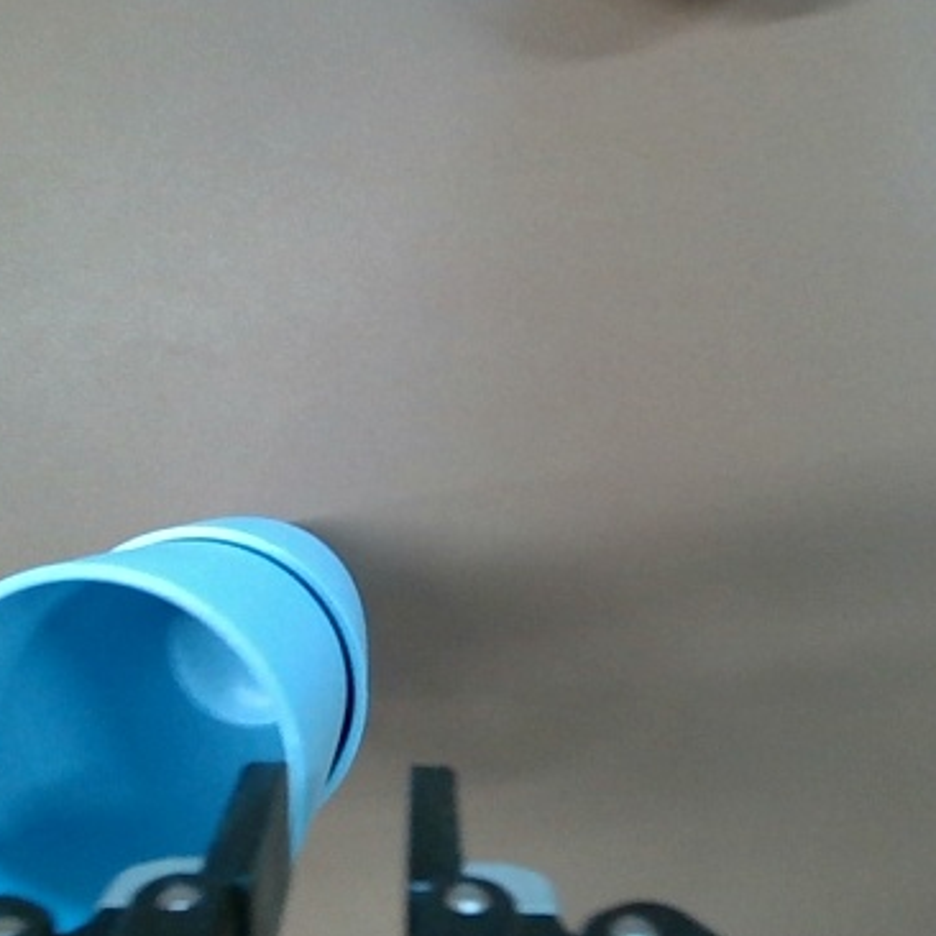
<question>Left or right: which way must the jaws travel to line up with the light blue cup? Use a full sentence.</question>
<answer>For alignment with the light blue cup, the direction of travel is left.</answer>
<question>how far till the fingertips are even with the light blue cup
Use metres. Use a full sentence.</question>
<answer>Moving straight along its axis, the tool tip reaches the level of the light blue cup after 0.08 m.</answer>
